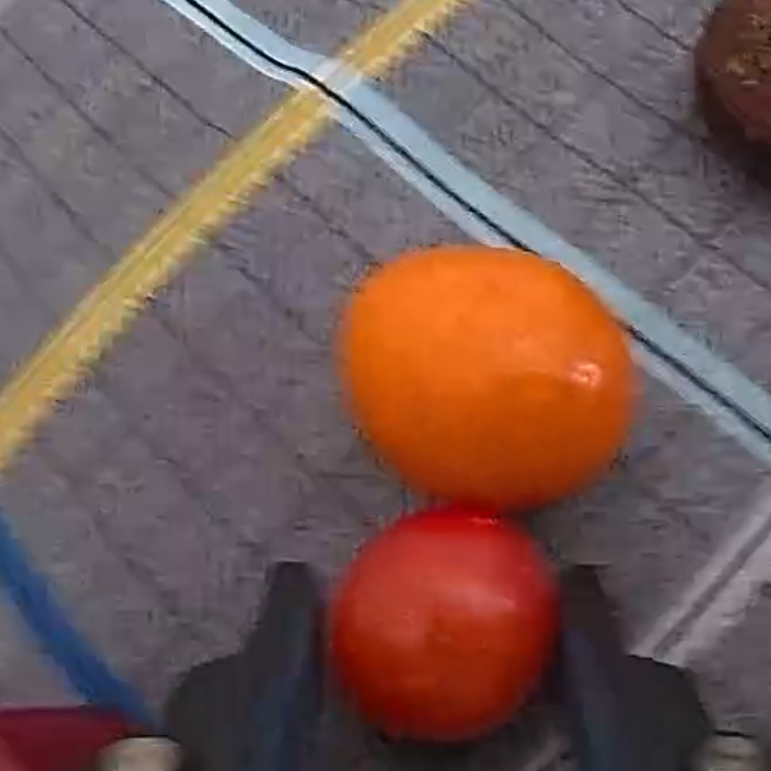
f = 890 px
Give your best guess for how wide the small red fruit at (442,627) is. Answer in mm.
29 mm.
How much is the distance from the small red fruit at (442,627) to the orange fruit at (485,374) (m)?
0.031 m.
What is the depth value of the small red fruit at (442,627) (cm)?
10.3 cm.
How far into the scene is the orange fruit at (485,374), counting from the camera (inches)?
4.3 in.
